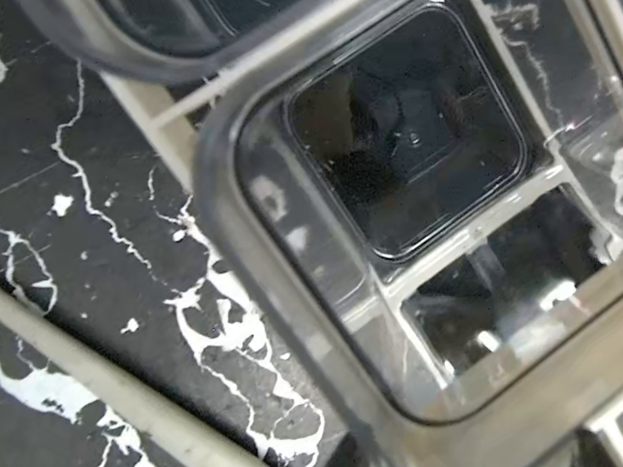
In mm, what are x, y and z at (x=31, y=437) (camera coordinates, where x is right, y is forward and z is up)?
(-84, 221, -59)

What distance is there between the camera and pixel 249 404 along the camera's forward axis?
0.217m

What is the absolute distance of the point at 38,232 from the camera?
201mm

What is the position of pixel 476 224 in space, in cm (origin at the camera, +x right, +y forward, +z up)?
(5.7, 18.6, 0.2)

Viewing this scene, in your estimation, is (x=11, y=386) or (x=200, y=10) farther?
(x=11, y=386)

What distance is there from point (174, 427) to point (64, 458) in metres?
0.037

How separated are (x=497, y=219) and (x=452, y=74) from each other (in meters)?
0.051

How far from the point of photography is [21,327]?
7.97 inches

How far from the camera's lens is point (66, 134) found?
0.192 m

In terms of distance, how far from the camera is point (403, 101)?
174 mm

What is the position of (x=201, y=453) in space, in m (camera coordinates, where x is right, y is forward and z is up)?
(-0.032, 0.215, -0.068)

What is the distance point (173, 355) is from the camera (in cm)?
21.2

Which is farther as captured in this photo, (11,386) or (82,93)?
(11,386)

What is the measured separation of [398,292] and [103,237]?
0.094 metres

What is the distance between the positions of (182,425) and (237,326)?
3.4 centimetres

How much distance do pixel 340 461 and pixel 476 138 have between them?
120 mm

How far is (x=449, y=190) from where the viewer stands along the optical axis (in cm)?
18.3

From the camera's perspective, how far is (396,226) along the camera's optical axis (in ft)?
0.619

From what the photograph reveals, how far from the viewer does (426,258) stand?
0.190 metres

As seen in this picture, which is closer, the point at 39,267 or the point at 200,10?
the point at 200,10

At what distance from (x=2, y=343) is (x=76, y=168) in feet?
0.187
